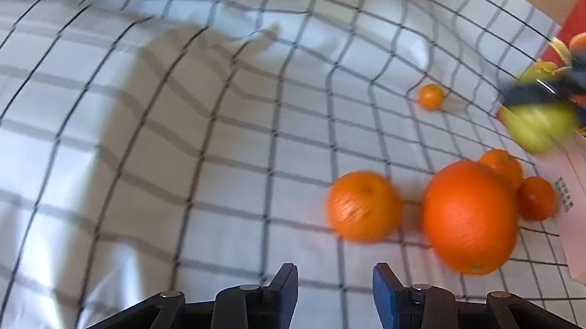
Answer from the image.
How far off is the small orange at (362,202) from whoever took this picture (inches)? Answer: 8.1 in
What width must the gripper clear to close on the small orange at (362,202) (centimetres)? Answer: 4.6 cm
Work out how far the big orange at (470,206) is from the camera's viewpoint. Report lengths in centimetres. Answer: 20.9 cm
